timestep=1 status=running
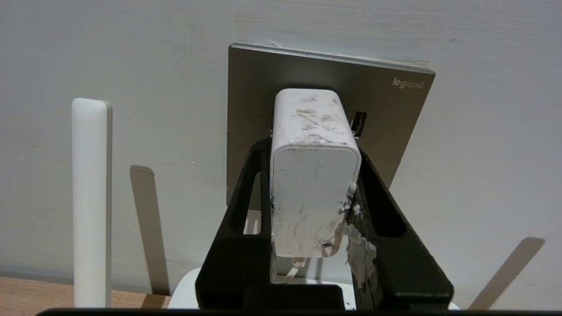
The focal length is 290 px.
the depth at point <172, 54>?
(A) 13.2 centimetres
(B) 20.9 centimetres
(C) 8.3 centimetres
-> (A)
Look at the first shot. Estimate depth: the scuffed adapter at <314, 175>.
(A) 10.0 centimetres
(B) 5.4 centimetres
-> (A)
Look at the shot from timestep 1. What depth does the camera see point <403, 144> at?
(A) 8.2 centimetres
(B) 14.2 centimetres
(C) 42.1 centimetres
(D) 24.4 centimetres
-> (B)
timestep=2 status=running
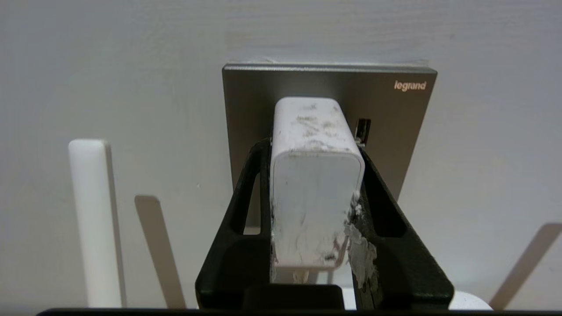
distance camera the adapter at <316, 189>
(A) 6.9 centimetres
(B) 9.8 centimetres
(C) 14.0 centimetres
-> (B)
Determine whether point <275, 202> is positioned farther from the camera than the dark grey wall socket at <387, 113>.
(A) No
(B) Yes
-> (A)
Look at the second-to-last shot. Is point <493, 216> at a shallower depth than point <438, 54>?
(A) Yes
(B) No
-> (B)
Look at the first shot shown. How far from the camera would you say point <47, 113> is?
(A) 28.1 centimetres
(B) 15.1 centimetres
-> (B)
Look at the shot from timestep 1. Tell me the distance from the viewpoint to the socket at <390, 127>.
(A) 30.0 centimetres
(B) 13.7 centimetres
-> (B)
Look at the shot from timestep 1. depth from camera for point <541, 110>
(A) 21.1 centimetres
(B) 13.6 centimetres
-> (B)
